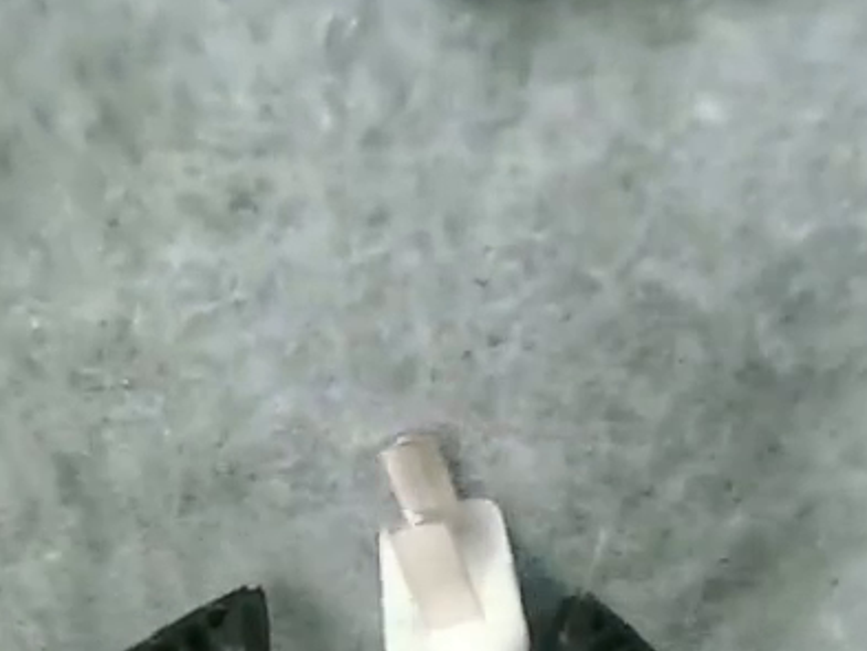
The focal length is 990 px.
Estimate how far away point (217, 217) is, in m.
0.106
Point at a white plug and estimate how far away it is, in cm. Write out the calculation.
Position in the image: (453, 612)
Endpoints: (384, 629), (522, 608)
Size in the image = √((522 - 384)² + (629 - 608)²) = 140 px
True size ≈ 1.7 cm
Distance = focal length · true size / size in the image = 990 · 1.7 / 140 = 12.0 cm
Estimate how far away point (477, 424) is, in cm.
11.8
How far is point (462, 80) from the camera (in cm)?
10.0
